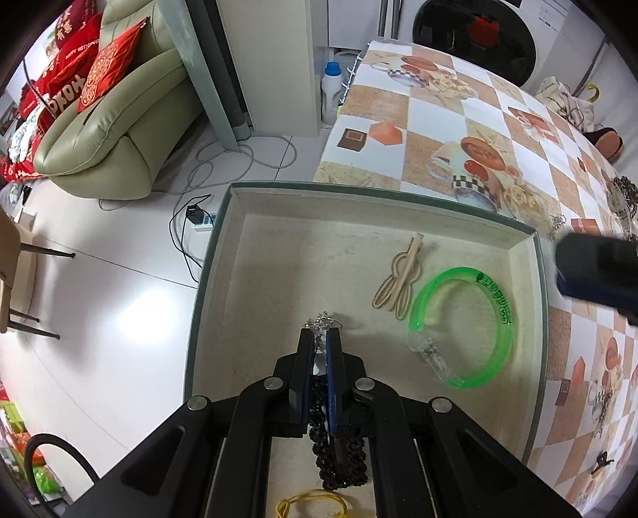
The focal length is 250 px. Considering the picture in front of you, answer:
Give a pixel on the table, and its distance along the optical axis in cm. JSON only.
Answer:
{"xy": [439, 132], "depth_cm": 18.9}

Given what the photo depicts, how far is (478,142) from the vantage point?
7.37 inches

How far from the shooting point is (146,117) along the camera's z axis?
0.466 meters

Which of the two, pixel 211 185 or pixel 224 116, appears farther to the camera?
pixel 211 185

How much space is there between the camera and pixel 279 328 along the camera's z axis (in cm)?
14.0

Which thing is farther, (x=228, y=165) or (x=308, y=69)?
(x=228, y=165)

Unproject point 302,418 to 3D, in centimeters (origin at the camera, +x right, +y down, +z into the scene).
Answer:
(-0.6, 4.6, 6.8)

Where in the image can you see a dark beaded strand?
[339,450]

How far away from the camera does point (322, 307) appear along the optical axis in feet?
0.470

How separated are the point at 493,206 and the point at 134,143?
0.799m

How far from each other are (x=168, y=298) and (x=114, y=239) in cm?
45.3

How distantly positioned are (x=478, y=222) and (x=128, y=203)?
1231 mm

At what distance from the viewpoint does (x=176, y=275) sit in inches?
29.25

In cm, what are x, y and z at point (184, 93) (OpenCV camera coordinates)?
(-47.2, -61.7, 57.7)

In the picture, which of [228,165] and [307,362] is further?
[228,165]

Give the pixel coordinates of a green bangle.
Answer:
(467,319)

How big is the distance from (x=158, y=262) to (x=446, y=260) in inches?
35.82

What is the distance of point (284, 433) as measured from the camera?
0.066 meters

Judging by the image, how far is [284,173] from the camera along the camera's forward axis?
83.9 cm

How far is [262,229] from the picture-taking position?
0.158 m

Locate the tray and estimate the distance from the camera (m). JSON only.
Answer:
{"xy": [223, 255], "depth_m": 0.135}

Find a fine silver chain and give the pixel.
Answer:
[324, 322]

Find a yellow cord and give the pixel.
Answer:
(311,500)
